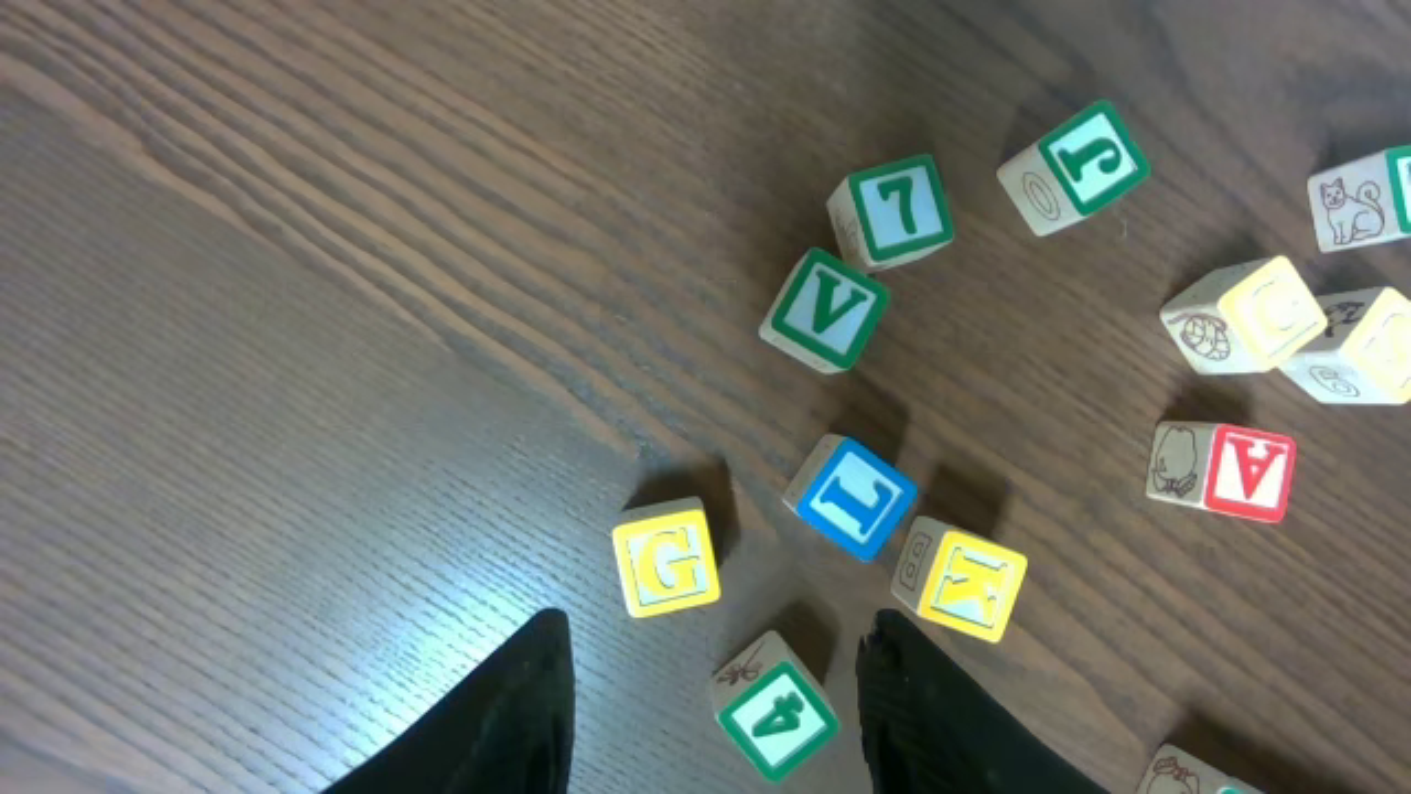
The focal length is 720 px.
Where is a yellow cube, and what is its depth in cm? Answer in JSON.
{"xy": [664, 550], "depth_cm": 22.7}
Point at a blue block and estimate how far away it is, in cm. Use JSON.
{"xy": [860, 497], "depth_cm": 23.0}
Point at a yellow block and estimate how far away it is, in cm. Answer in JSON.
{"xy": [977, 572], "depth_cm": 23.2}
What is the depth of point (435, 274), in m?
0.253
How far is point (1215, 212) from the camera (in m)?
0.269
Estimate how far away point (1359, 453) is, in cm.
27.1
